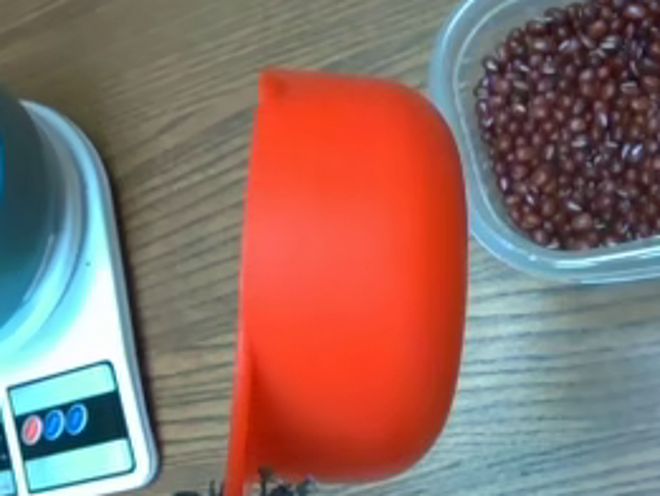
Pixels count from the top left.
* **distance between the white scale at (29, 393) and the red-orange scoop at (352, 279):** 0.356 m
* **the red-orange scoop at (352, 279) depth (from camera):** 0.094 m
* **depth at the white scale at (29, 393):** 0.407 m
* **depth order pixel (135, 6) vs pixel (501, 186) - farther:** pixel (135, 6)
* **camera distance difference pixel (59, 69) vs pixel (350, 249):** 0.365 m
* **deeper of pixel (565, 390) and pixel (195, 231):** pixel (195, 231)
